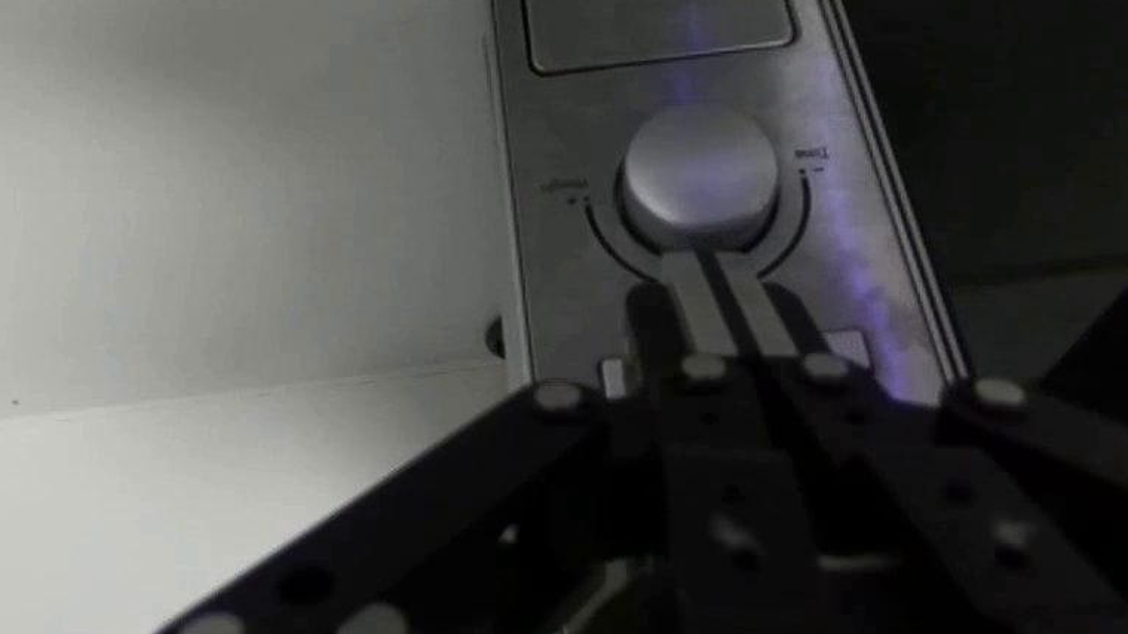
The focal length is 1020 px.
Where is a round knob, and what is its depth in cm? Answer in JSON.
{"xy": [701, 156], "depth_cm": 19.8}
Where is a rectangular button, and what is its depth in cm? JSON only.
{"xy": [661, 15], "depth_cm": 23.2}
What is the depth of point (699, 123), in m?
0.20
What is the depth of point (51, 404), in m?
0.50
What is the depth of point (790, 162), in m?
0.21
